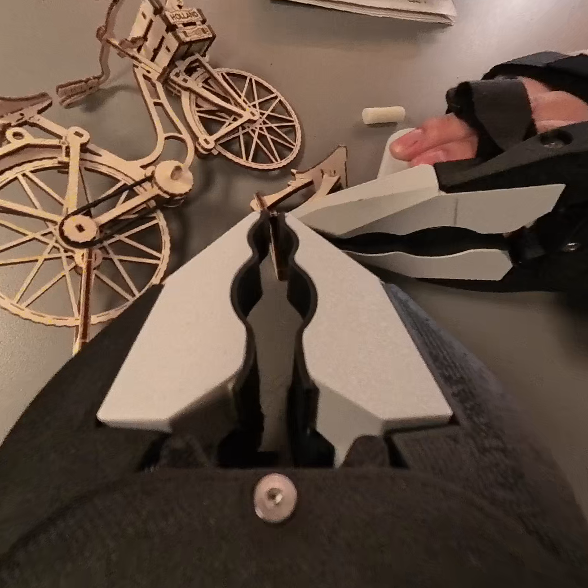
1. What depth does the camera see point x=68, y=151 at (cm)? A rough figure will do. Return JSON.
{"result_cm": 13}
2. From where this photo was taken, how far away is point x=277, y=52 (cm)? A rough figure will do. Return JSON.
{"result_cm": 22}
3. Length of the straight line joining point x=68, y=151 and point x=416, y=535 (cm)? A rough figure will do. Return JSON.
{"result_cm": 16}
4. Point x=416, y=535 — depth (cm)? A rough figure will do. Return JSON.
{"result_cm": 5}
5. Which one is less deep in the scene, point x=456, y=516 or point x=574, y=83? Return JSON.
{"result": "point x=456, y=516"}
